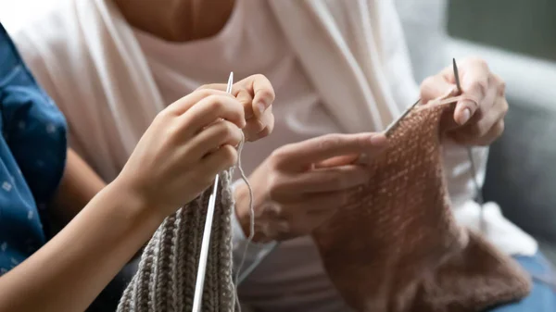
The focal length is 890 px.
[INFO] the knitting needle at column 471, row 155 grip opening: 4 mm.
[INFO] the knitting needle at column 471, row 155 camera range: 950 mm.
